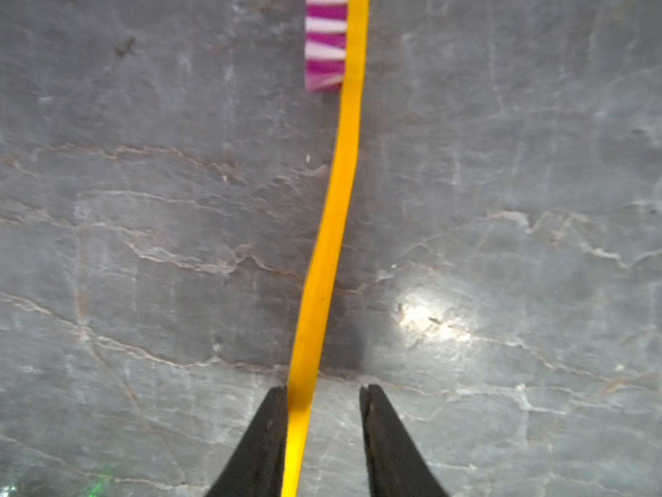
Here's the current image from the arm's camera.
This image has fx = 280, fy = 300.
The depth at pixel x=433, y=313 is 0.097 m.
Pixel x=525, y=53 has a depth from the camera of 0.074 m.
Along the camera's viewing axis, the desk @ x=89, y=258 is 0.089 m out.
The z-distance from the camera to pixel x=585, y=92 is 0.077 m.
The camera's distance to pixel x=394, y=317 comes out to 0.097 m.
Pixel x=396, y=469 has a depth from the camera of 0.064 m.
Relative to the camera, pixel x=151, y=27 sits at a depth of 0.070 m.
